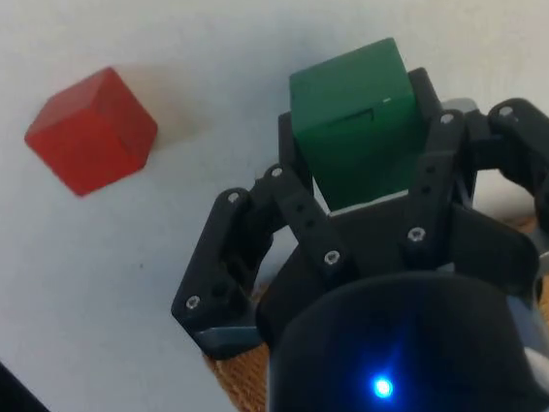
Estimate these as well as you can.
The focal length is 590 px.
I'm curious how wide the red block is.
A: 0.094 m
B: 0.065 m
B: 0.065 m
